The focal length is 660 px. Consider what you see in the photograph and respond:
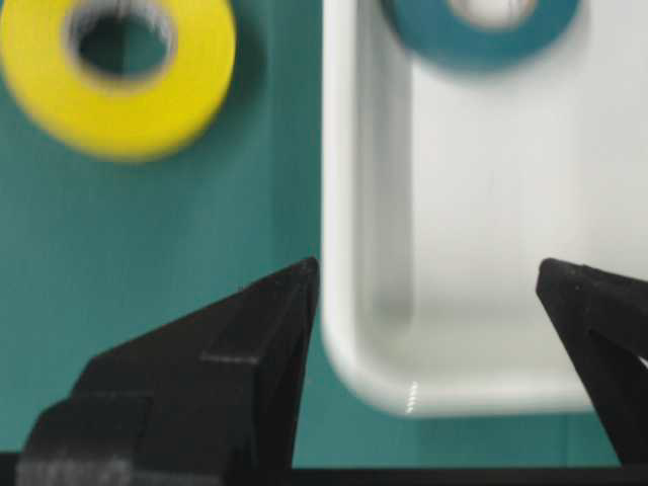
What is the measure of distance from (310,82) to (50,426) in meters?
0.193

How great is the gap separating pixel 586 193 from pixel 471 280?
0.059 meters

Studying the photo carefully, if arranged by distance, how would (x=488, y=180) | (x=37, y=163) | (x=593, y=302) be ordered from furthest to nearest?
(x=488, y=180) > (x=37, y=163) > (x=593, y=302)

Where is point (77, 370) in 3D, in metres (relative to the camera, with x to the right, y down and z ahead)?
(-0.085, 0.041, 0.231)

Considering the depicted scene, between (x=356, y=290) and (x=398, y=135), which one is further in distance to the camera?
(x=398, y=135)

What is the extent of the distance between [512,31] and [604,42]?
54 millimetres

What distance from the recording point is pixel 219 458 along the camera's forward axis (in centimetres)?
6.8

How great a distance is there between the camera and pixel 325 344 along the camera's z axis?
0.804ft

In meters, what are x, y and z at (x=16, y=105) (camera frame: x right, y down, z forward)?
(-0.105, -0.051, 0.228)

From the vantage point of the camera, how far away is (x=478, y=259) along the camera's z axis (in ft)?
0.832

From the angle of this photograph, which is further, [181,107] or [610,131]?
[610,131]

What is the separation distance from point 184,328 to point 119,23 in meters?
0.170

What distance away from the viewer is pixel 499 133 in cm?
25.6

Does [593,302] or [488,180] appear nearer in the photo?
[593,302]

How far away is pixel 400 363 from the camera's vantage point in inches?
8.32

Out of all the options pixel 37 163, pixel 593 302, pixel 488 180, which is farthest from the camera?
pixel 488 180

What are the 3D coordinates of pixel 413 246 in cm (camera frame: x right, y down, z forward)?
(3.6, -0.2, 24.9)

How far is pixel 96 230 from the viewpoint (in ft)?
0.762

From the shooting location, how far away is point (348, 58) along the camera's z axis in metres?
0.205

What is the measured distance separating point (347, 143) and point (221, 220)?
0.061m

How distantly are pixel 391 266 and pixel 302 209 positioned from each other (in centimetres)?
4.0

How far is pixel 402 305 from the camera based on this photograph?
24.7cm

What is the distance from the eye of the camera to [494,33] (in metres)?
0.234
